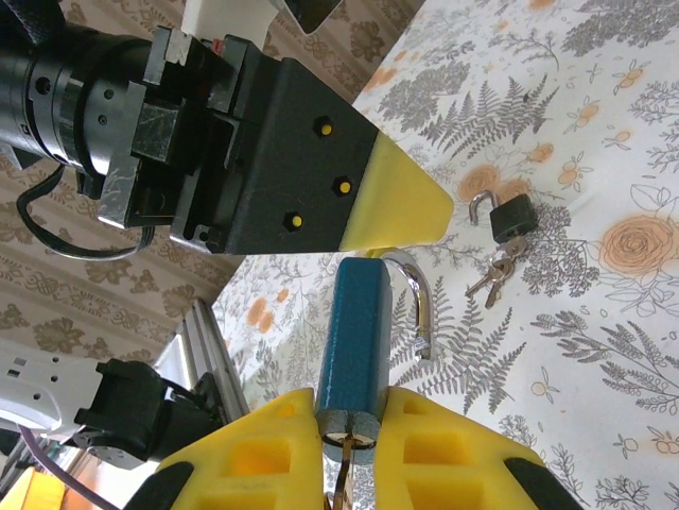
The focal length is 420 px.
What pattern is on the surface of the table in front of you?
flowers and fern leaves
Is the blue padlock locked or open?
It is open, with its shackle swung out to the side.
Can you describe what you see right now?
Yellow gripper fingers hold a blue padlock with a key in it while another gripper with a yellow tip reaches its shackle, above a floral table where a small dark padlock and keys lie.
please estimate depth for the point at (294, 468)
No need to be exact.
~6 cm
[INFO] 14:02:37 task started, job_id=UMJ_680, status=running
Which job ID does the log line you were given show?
UMJ_680
